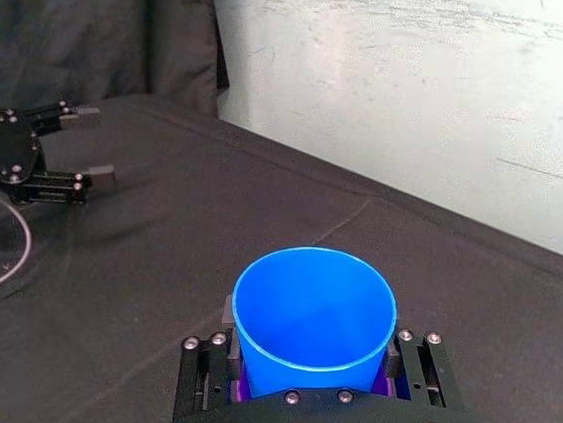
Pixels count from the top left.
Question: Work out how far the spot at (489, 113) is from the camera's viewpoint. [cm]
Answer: About 59.4 cm.

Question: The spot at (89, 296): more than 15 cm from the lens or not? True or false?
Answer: true

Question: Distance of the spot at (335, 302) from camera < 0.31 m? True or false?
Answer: true

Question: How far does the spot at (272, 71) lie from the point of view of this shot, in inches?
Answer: Roughly 36.2 in from the viewpoint.

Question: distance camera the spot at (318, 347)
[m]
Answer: The spot at (318, 347) sits about 0.190 m away.

